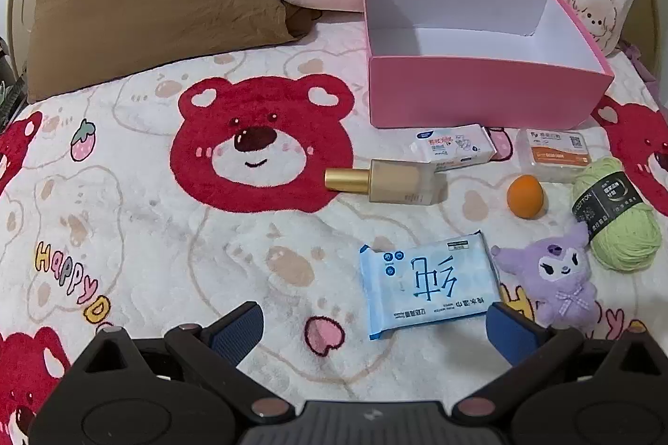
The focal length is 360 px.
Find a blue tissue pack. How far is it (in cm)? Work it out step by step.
Position in the image: (444, 280)
Edge pixels: (364, 293), (495, 274)
Span in pixels = √((495 - 364)² + (293 - 274)²) = 132 px
True span ≈ 11.6 cm
Distance = focal length · true span / span in pixels = 360 · 11.6 / 132 = 31.6 cm
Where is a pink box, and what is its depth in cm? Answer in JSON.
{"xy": [462, 48], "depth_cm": 44.2}
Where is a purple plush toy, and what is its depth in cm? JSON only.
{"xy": [551, 269], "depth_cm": 28.0}
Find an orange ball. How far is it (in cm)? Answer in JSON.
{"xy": [525, 197], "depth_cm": 32.2}
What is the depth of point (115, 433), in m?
0.04
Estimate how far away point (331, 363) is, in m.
0.27
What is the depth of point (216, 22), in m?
0.40
